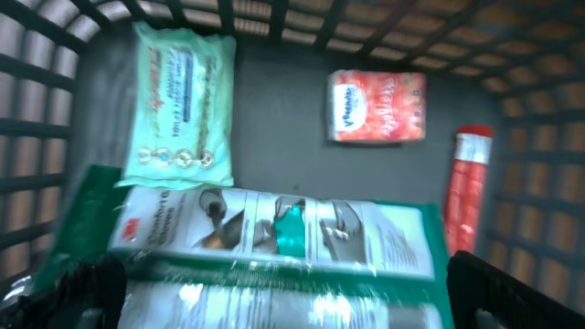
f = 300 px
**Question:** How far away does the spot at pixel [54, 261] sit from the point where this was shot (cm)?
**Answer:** Somewhere near 19.1 centimetres.

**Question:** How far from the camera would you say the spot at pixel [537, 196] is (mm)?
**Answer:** The spot at pixel [537, 196] sits about 223 millimetres away.

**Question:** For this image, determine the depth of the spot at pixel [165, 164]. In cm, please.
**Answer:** I'd say 21.8 centimetres.

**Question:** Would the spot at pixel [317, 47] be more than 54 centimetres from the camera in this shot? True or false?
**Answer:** false

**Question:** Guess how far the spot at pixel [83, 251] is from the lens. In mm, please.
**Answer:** 195 millimetres.

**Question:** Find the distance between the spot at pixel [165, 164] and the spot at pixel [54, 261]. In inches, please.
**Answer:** roughly 3.6 inches

